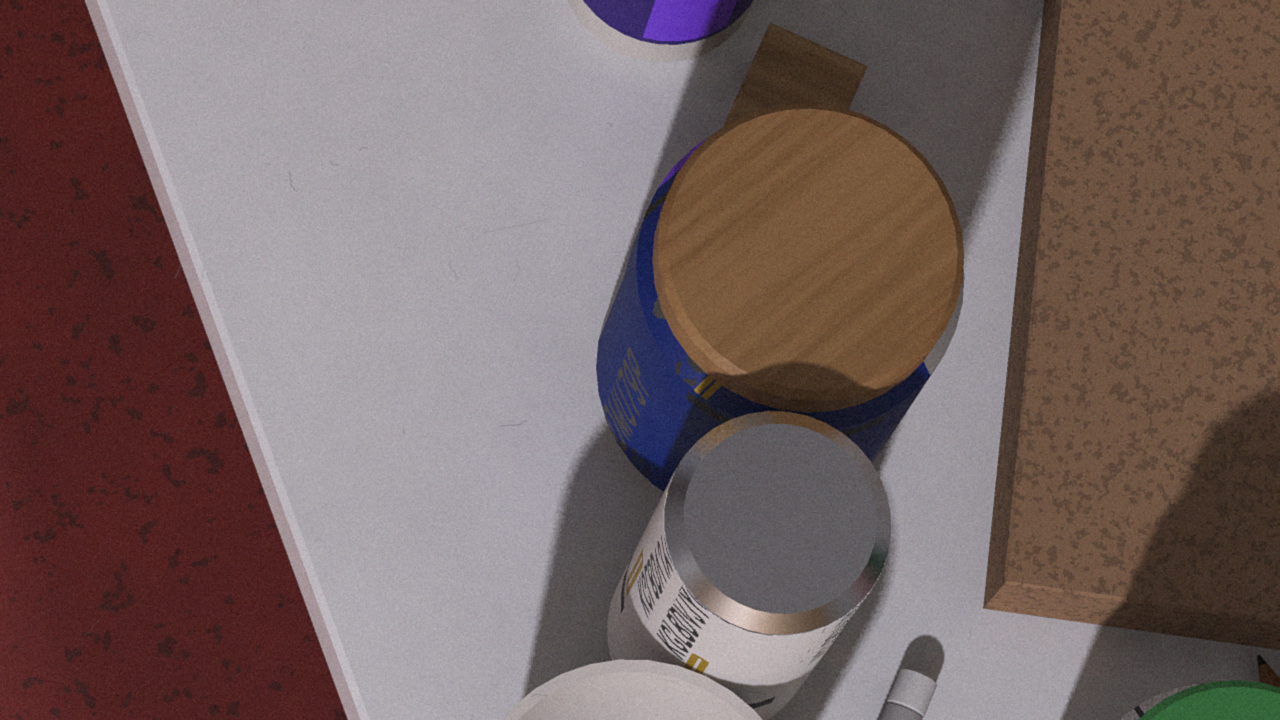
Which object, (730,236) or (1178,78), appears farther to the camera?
(1178,78)

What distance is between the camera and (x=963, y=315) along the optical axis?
129.1 centimetres

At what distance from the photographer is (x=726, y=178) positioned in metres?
1.17

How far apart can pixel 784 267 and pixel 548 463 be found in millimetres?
129

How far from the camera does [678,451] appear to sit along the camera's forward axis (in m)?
1.23

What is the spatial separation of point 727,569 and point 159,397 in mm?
790

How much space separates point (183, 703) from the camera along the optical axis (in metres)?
1.86

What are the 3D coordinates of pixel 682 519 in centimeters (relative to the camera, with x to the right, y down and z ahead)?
(1.0, 3.7, 113.0)

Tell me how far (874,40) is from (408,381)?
0.16 m

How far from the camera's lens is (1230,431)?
1.26 m

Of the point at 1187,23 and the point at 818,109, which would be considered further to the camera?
the point at 1187,23

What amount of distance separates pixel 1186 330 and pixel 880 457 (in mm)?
86

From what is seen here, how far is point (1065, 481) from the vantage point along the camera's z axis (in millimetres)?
1250

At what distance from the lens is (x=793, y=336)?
1159 mm

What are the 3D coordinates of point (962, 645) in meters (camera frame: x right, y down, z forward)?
(0.083, 0.074, 1.268)

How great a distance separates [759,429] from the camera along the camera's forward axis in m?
1.14

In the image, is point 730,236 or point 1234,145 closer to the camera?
point 730,236

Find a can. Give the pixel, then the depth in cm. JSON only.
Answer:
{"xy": [755, 557], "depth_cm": 112.9}
